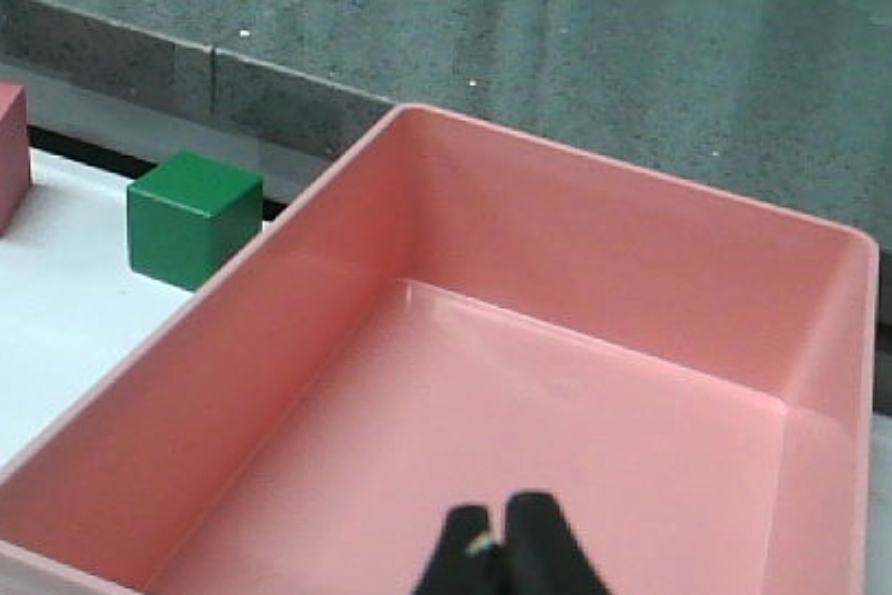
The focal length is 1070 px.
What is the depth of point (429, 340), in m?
0.537
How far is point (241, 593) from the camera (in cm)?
39.3
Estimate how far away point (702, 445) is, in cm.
50.8
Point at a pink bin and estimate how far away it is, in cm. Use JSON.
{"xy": [488, 311], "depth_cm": 56.7}
